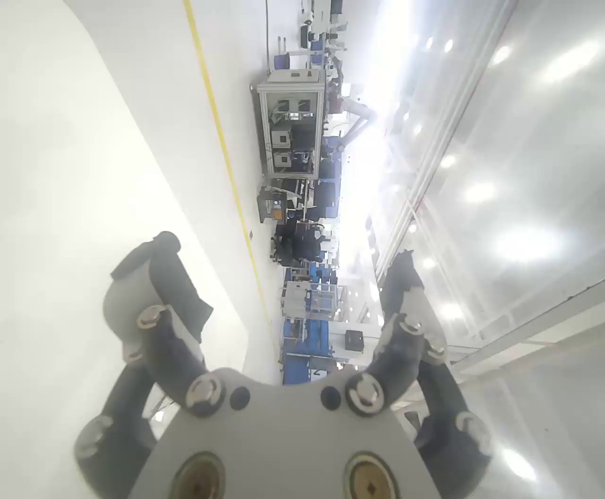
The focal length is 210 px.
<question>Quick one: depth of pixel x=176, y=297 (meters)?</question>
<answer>0.091</answer>
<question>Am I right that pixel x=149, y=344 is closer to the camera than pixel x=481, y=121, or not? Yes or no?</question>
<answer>Yes</answer>
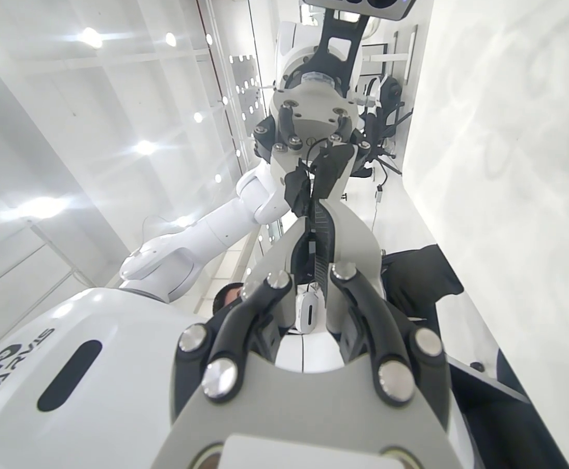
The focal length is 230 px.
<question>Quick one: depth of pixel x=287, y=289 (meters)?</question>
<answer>0.089</answer>
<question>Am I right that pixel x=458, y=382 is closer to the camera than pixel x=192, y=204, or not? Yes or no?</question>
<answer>Yes</answer>
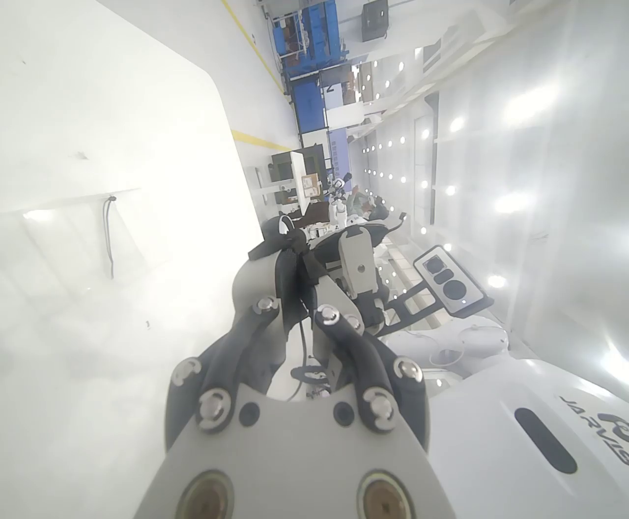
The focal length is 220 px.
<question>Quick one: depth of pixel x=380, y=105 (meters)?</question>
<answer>5.916</answer>
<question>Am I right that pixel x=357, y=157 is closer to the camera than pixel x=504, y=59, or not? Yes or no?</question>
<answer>No</answer>
